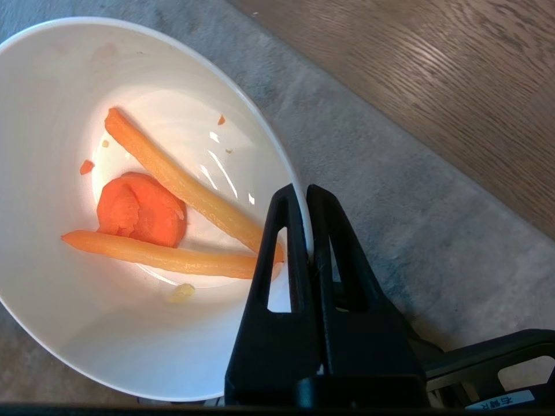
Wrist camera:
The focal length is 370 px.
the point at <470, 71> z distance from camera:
65.2cm
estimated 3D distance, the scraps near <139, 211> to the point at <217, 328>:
5.6cm
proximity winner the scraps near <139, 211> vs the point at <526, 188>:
the scraps near <139, 211>
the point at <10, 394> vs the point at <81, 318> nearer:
the point at <81, 318>
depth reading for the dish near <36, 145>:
13.7cm
